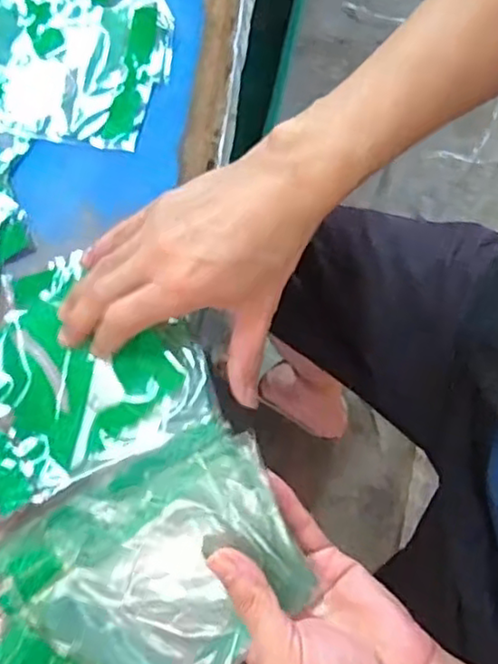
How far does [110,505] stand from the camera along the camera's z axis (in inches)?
13.97

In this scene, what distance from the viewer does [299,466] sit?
1.060 meters

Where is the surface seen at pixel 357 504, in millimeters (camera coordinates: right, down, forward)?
(172, 267, 1063)

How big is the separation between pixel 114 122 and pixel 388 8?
1000 mm

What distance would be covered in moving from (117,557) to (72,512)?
3.2 centimetres

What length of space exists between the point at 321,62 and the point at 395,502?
820 millimetres

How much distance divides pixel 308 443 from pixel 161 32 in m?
0.754

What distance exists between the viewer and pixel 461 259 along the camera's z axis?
596 millimetres

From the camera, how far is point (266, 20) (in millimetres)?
932

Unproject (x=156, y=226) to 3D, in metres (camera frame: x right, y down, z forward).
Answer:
(-0.052, -0.060, 0.359)

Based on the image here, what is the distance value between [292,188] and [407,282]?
27.8 cm

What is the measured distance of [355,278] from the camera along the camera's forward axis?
610mm

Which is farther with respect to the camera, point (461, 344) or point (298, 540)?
point (461, 344)

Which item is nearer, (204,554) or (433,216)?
(204,554)

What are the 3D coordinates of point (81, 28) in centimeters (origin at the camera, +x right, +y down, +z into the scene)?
(-12.2, -21.9, 44.8)

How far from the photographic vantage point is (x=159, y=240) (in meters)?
0.354

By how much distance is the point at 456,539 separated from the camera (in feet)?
1.752

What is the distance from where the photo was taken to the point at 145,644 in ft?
1.175

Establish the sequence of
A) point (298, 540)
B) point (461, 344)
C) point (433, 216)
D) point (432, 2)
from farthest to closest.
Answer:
point (433, 216)
point (461, 344)
point (298, 540)
point (432, 2)

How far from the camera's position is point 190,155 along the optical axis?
1.411 ft

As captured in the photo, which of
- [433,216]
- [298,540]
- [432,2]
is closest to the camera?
[432,2]

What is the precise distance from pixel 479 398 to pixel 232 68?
1.057 ft

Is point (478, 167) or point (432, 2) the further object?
point (478, 167)
